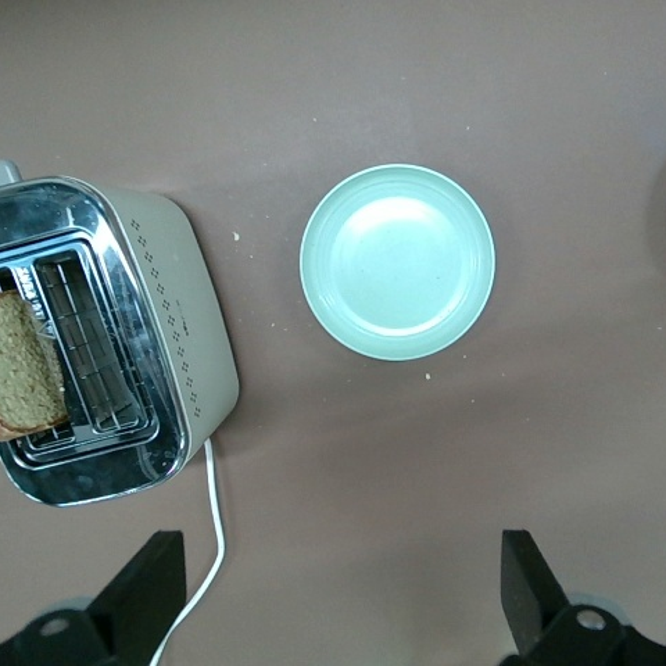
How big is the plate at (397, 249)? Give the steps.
True size ≈ 19.8 cm
Edge pixels: (328, 331), (467, 193)
Apparent size = √((467 - 328)² + (331 - 193)²) = 196 px
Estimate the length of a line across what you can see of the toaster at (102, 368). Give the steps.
True size ≈ 24.3 cm
Edge pixels: (29, 180), (148, 487)
Apparent size = √((148 - 29)² + (487 - 180)²) = 329 px
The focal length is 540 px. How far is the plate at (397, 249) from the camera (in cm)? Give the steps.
Distance from the camera = focal length × true size / apparent size = 540 × 19.8 / 196 = 54.6 cm
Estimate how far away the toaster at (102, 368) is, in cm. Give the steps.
Distance from the camera = focal length × true size / apparent size = 540 × 24.3 / 329 = 39.9 cm
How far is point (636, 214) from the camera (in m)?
0.562
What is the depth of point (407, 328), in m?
0.574
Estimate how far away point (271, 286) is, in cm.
57.2
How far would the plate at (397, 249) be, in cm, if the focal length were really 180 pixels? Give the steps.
Distance from the camera = focal length × true size / apparent size = 180 × 19.8 / 196 = 18.2 cm
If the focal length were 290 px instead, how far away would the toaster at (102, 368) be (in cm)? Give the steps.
Distance from the camera = focal length × true size / apparent size = 290 × 24.3 / 329 = 21.4 cm
